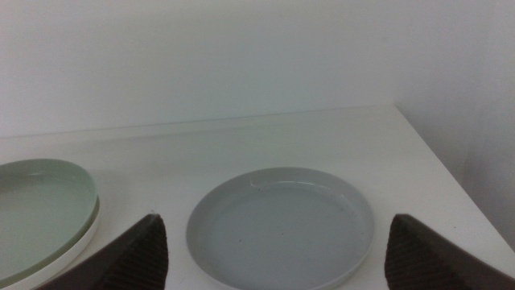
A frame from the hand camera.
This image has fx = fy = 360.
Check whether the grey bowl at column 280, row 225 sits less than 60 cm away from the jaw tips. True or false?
True
